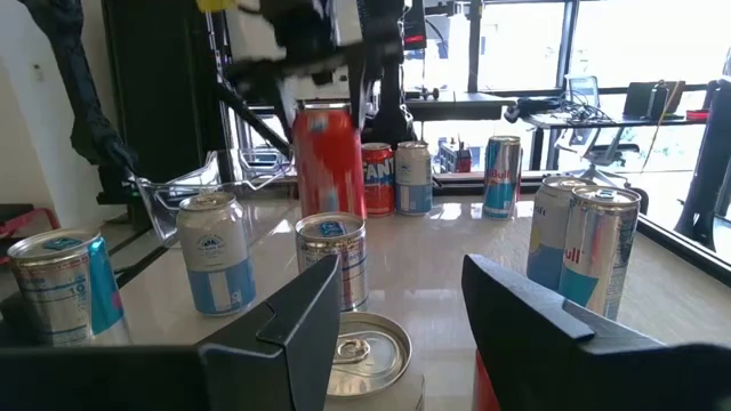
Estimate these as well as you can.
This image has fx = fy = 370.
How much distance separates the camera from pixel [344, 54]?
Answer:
35.0 cm
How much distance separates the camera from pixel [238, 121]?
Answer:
75.0 cm
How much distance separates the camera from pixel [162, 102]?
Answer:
285.3 cm
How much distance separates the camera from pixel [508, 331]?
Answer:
7.8 cm
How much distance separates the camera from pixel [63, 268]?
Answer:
24.9 cm
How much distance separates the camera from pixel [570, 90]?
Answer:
278.1 cm
